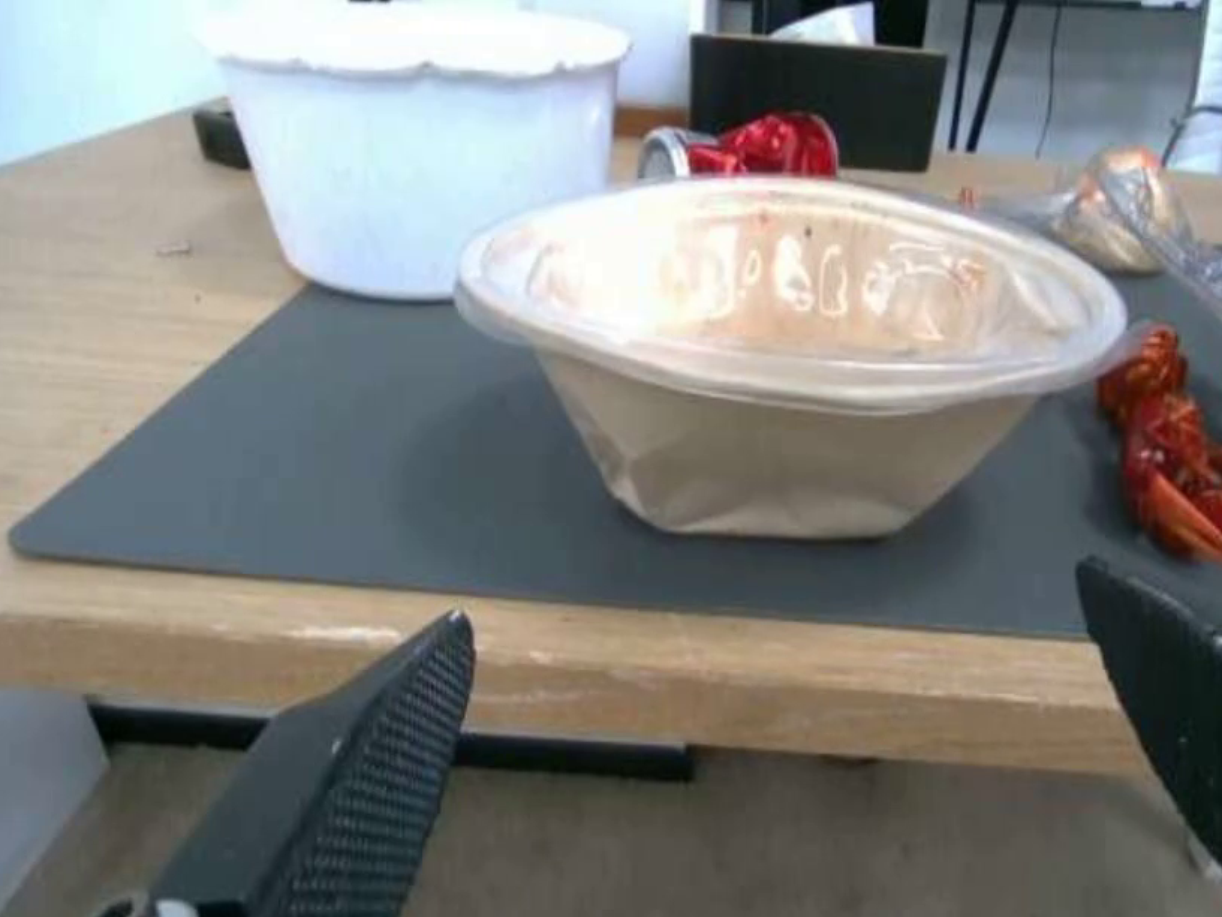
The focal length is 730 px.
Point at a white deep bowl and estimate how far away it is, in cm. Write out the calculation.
Location: (420, 141)
Opposite edges: (244, 149), (610, 149)
Size in the image = 610 - 244 = 366 px
Actual size ≈ 18.8 cm
Depth = focal length × actual size / size in the image = 730 × 18.8 / 366 = 37.5 cm
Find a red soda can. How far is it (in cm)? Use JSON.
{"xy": [754, 146], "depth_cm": 48.5}
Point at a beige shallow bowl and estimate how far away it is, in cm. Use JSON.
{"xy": [794, 358], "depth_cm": 18.3}
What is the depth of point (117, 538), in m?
0.24
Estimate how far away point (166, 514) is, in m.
0.25
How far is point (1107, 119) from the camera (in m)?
2.59
